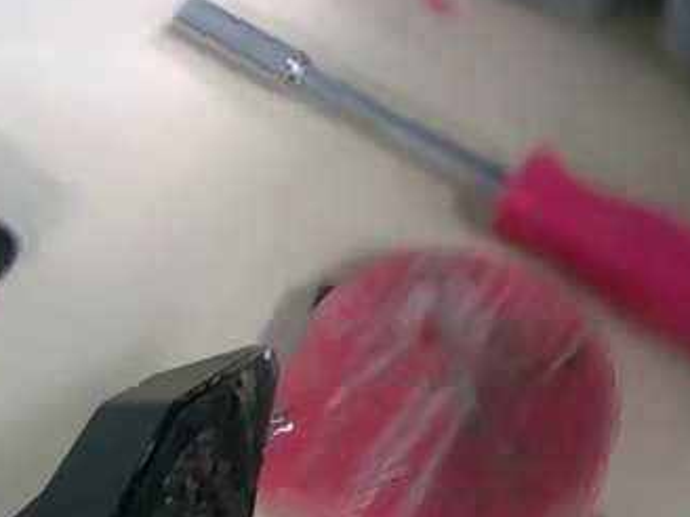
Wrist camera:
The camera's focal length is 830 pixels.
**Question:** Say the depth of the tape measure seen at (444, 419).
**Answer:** Roughly 5.3 inches.

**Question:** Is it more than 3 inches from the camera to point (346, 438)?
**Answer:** Yes.

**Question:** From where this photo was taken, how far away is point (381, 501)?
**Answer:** Roughly 5.0 inches.

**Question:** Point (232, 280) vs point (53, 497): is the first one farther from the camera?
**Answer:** Yes.

